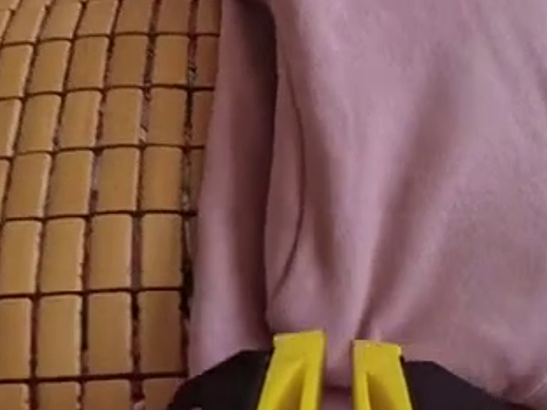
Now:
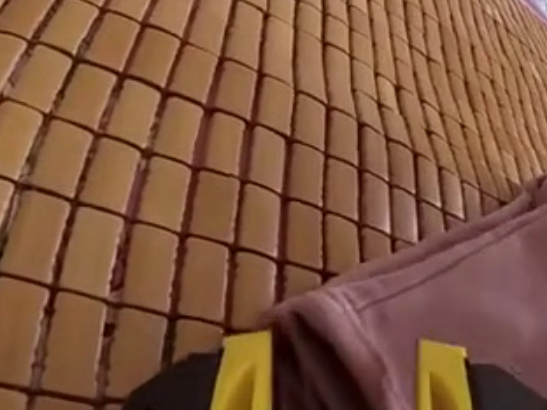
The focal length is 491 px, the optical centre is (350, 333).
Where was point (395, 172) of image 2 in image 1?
hidden
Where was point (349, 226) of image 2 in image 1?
hidden
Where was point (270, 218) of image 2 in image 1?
hidden
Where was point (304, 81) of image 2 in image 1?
hidden
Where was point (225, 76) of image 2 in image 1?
hidden
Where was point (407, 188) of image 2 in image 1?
hidden
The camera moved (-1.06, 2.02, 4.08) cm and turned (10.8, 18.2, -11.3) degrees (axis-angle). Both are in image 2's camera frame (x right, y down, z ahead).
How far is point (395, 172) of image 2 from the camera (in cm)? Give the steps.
Same point in image 1: hidden, so can't triangulate
Depth ~ 33.7 cm
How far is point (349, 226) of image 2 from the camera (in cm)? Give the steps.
Same point in image 1: hidden, so can't triangulate
Depth ~ 29.1 cm
